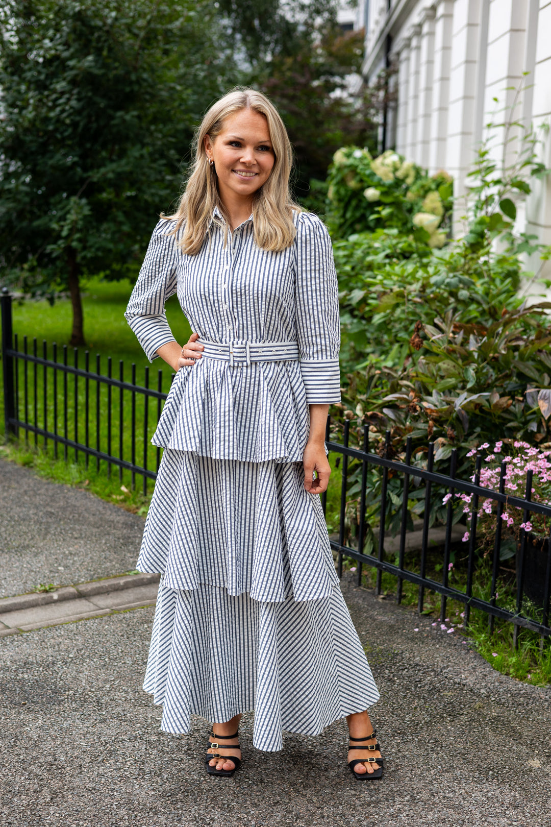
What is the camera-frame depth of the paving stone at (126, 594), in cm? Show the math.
Edges: (89, 601), (158, 587)
Real size across the view ≈ 32.3 cm
Apparent size = √((158 - 89)² + (601 - 587)²) = 70 px
Focal length ≈ 830 px
Depth = focal length · real size / apparent size = 830 · 32.3 / 70 = 383.0 cm
